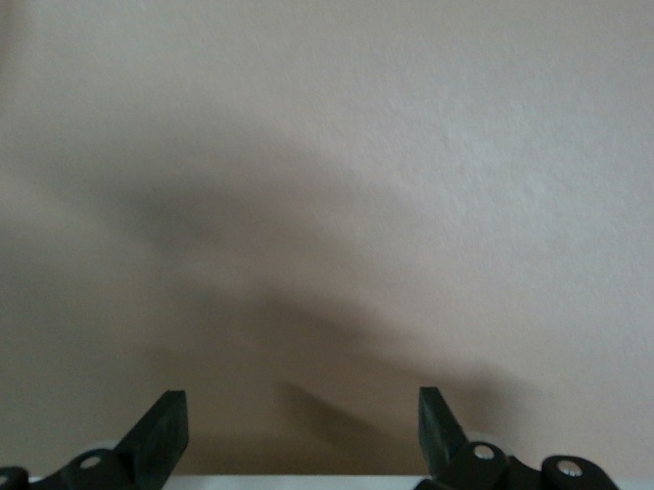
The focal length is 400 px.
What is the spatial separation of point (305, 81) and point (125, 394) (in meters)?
0.181

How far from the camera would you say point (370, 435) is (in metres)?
0.204

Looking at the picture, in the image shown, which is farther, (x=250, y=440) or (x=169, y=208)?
(x=250, y=440)

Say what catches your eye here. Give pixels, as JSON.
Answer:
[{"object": "white strip", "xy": [307, 482]}]

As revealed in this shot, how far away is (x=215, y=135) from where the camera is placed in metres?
0.177

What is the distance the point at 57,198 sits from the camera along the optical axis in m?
0.186

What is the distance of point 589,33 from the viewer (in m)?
0.163

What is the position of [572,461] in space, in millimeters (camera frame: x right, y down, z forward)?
(59, 52, 96)

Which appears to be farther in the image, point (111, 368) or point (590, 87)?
point (111, 368)

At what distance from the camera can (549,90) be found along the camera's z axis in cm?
16.8

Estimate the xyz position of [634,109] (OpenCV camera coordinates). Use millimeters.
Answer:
(130, -60, 168)

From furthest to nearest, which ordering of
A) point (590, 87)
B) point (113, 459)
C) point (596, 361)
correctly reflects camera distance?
1. point (596, 361)
2. point (590, 87)
3. point (113, 459)

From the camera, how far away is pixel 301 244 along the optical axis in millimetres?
185

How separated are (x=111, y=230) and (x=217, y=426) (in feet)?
0.371

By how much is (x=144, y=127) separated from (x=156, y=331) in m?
0.098

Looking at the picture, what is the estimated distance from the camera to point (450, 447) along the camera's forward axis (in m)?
0.113

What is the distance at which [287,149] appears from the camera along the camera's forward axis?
17.7 centimetres

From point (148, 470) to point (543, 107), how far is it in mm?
201
